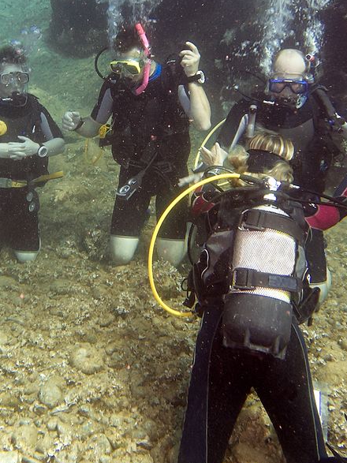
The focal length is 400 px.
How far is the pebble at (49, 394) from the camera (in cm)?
288.9
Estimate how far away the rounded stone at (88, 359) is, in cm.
316.4
